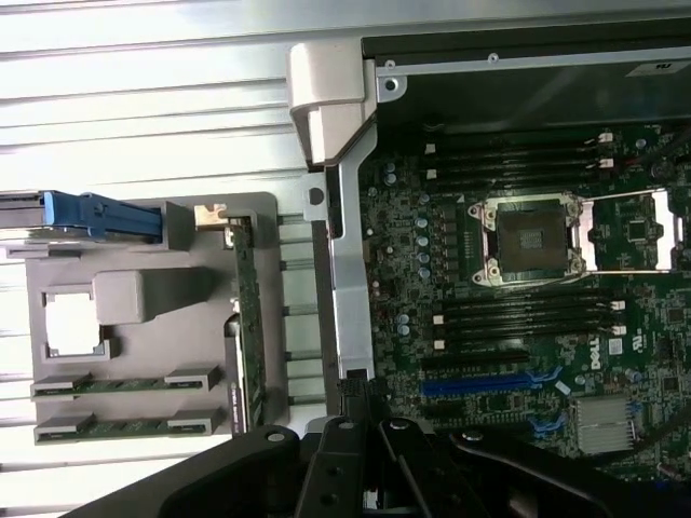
**Not the length, the width: how wide is the square processor chip at [531, 236]? Give it in centimetres. Leave out the unit.**
5.8

